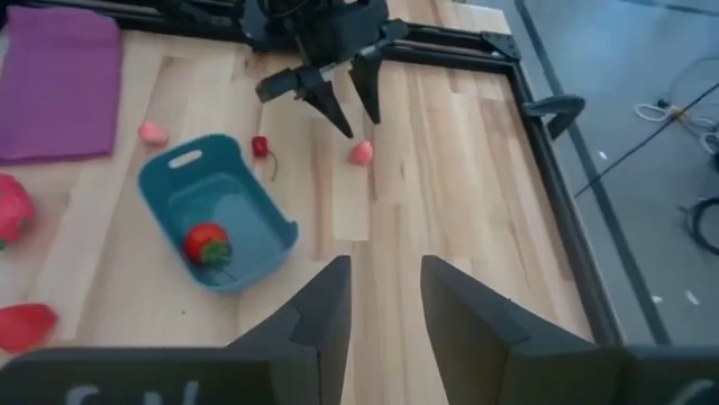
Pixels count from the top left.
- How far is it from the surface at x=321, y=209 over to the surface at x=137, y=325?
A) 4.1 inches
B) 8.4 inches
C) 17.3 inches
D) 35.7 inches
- B
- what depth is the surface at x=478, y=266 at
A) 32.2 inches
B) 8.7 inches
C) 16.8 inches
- C
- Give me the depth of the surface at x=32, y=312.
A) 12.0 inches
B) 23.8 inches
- A
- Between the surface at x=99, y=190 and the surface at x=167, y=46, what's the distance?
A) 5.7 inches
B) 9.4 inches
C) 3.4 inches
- B
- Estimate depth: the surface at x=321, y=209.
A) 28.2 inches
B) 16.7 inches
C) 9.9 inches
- B
